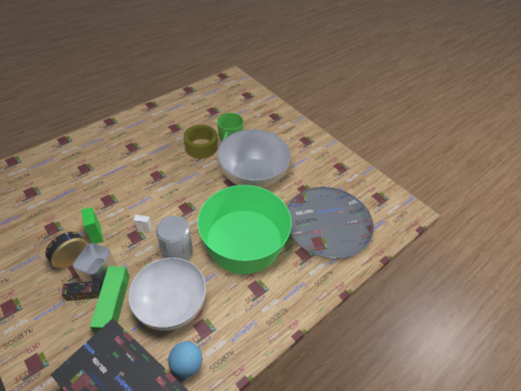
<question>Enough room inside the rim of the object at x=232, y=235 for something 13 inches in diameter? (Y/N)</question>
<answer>N</answer>
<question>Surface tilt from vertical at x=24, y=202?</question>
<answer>Roughly 90 degrees</answer>
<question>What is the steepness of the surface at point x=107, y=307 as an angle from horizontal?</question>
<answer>Roughly 0 degrees</answer>
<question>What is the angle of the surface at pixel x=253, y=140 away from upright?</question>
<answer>Roughly 21 degrees</answer>
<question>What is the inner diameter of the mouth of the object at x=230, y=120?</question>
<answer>Roughly 3 inches</answer>
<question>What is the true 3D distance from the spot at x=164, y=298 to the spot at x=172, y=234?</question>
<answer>Roughly 6 inches</answer>
